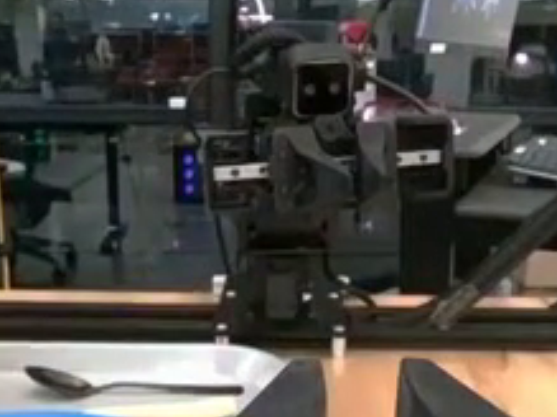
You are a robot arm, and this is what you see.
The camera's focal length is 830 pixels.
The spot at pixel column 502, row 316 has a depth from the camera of 80.4 cm.
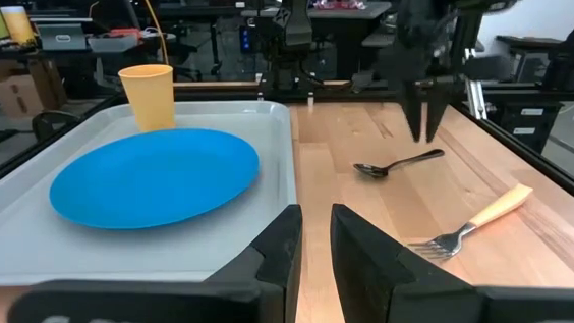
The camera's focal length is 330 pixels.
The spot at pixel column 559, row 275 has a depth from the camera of 29.2 cm.
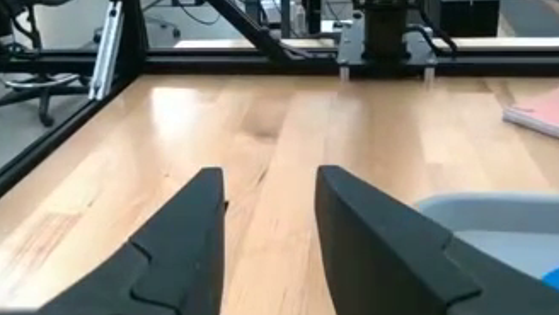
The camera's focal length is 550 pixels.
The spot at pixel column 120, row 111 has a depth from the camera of 67.6 cm.
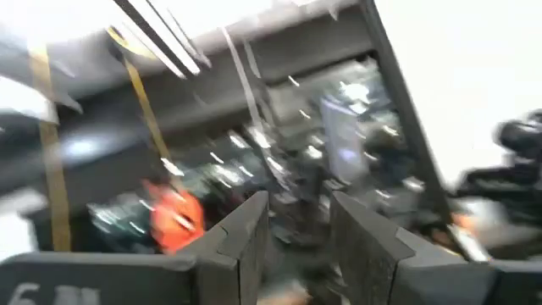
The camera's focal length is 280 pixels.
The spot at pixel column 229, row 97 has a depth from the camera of 238.4 cm.
